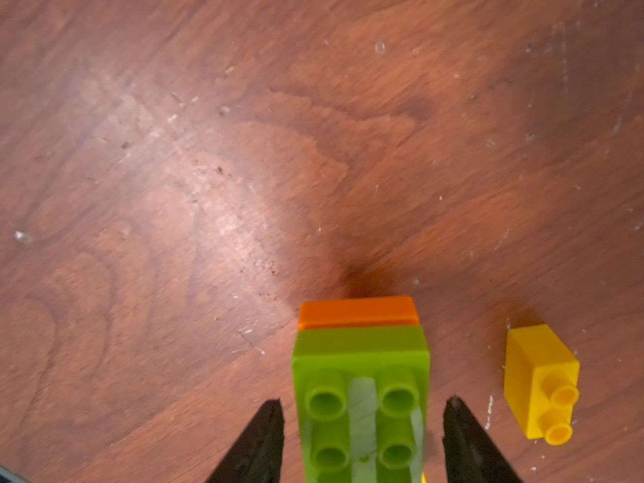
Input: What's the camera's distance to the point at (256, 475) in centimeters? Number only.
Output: 7.8
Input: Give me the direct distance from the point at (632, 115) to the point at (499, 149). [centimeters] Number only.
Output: 4.2
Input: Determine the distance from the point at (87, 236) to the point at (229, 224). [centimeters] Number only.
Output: 4.4
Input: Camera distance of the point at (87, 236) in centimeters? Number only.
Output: 11.3
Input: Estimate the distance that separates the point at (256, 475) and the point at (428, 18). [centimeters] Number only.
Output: 11.2
